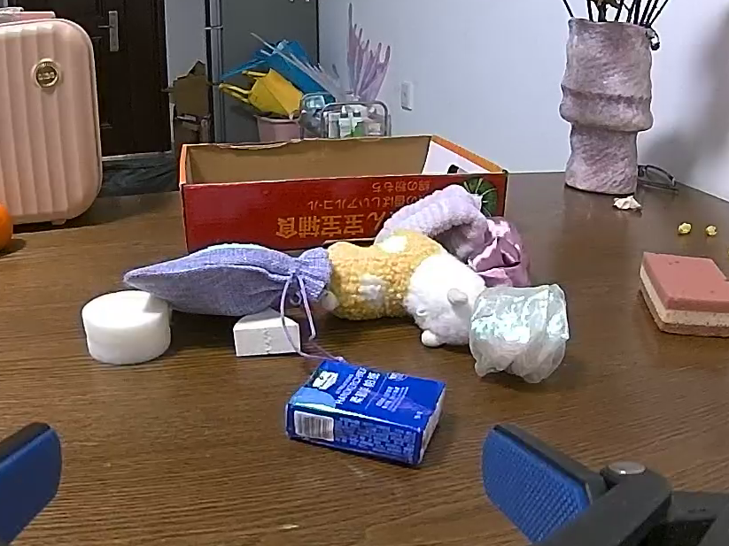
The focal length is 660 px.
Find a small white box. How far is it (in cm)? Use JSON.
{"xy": [265, 333], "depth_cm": 43.3}
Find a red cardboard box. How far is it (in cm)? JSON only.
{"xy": [304, 193], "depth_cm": 61.6}
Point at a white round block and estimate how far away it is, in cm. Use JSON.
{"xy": [127, 325], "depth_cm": 42.7}
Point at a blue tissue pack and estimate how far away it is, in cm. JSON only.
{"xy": [348, 409], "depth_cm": 32.9}
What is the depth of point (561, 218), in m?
0.723
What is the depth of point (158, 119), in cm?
496.6
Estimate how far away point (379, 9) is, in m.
2.318
